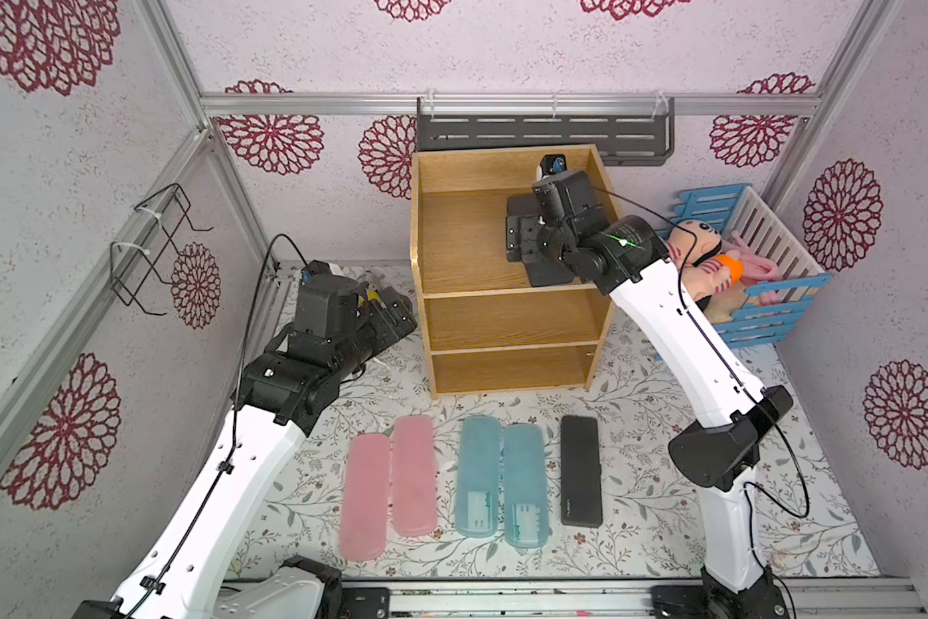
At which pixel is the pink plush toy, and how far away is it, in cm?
(756, 268), 104.7 cm
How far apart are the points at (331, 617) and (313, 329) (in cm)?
42.9
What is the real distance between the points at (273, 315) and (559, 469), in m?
0.740
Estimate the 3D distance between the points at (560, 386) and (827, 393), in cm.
51.9
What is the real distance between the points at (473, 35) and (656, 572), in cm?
95.8
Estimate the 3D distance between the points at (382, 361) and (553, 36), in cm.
70.3
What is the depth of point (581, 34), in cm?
87.3
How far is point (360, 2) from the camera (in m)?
0.831
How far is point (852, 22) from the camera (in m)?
0.854
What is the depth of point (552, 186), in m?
0.573
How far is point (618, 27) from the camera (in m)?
0.864
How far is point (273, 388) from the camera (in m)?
0.480
